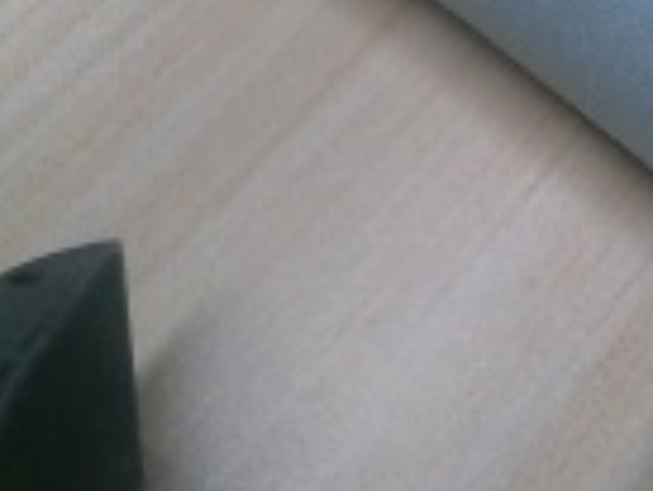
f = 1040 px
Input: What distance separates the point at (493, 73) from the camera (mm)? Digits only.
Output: 128
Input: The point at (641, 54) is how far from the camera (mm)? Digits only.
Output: 114
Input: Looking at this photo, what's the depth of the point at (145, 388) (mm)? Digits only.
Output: 110
